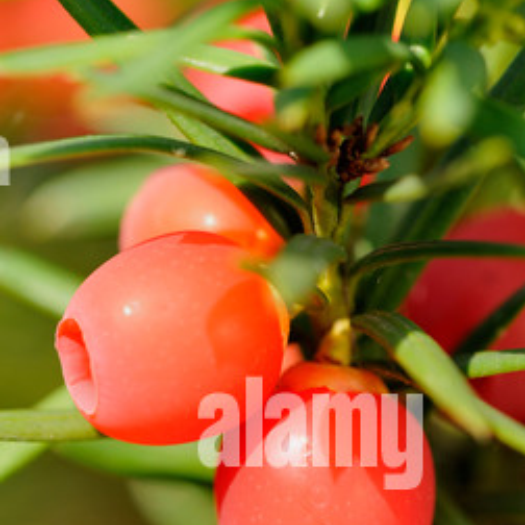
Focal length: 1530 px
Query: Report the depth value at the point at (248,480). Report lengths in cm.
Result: 6.4 cm
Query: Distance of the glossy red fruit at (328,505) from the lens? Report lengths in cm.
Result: 6.3 cm
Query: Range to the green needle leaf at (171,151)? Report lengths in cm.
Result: 6.5 cm
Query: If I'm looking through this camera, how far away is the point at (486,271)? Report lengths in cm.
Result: 7.9 cm
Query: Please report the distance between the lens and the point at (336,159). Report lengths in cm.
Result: 6.5 cm
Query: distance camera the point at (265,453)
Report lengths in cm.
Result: 6.4 cm
